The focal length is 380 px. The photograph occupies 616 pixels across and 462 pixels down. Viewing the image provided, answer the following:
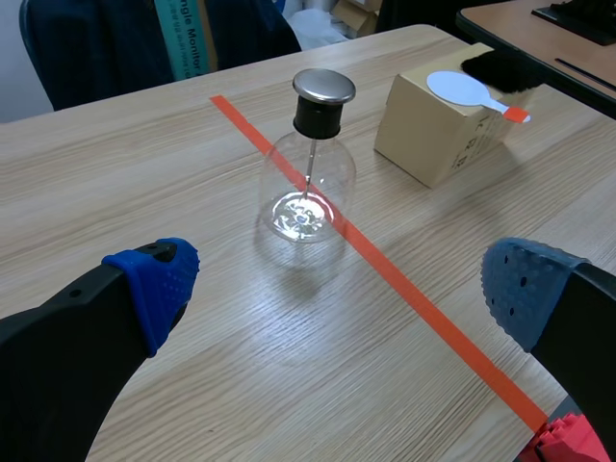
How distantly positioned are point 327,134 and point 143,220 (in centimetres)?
21.1

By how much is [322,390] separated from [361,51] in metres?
0.597

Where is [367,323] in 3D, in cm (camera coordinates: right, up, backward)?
(5.0, -7.5, -33.6)

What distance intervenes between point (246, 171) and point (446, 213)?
237 millimetres

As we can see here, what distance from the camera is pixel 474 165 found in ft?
1.631

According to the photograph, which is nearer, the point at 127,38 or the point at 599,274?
the point at 599,274

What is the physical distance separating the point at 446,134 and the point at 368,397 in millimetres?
282

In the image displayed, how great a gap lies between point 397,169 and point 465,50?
0.567 ft

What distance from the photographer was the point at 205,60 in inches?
24.99

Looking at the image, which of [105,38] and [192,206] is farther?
[105,38]

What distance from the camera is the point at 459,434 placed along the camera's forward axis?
0.284 meters

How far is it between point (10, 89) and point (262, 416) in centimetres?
90.8

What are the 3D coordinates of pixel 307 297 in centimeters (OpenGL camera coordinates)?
(-0.3, -5.4, -34.6)

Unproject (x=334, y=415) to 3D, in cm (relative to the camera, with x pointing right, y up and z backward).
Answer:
(1.8, -13.3, -28.5)

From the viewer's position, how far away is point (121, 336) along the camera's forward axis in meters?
0.084

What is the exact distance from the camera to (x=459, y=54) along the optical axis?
0.465 m

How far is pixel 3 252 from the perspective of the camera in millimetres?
346

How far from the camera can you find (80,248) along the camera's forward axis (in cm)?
35.7

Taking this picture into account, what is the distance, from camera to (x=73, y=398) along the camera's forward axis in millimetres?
71

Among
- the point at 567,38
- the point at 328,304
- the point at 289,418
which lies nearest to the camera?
the point at 289,418

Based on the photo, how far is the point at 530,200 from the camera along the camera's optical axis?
46.3cm

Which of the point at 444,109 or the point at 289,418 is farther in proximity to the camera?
the point at 444,109

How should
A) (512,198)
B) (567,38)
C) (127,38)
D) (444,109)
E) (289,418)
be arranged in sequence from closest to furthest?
(289,418)
(444,109)
(512,198)
(127,38)
(567,38)
